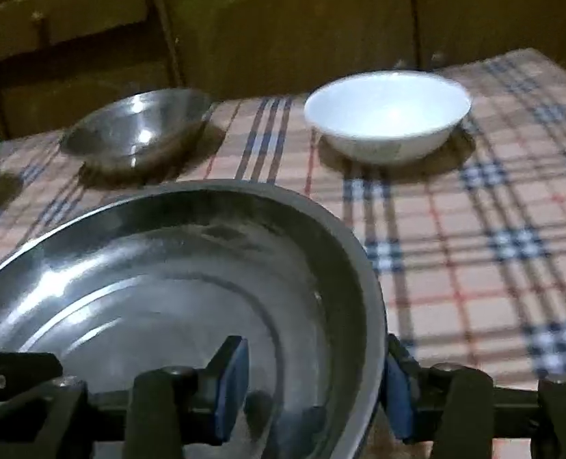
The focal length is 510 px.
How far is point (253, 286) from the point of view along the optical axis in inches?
7.75

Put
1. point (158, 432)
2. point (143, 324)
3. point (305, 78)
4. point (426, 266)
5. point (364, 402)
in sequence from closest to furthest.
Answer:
point (158, 432) → point (364, 402) → point (143, 324) → point (426, 266) → point (305, 78)

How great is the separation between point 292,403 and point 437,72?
602 mm

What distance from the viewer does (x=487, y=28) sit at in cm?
67.5

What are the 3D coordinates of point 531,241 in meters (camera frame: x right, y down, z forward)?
(0.170, 0.009, 0.321)

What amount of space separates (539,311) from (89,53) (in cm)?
79.4

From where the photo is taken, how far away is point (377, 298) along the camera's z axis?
5.67 inches

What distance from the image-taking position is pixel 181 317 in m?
0.20

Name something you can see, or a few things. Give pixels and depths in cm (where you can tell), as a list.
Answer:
- large steel plate [165, 272]: 22.1 cm
- steel bowl [138, 136]
- wide white bowl [387, 115]: 49.1 cm

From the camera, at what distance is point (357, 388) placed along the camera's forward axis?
0.12 m

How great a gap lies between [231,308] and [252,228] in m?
0.03

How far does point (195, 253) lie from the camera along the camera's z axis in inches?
8.64

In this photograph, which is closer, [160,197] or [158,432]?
[158,432]

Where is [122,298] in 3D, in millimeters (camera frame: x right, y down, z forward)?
(-72, 31, 220)

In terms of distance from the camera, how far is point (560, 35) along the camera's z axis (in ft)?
2.16

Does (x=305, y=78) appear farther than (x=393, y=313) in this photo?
Yes

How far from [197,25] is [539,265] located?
0.64 m

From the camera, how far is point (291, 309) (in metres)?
0.18
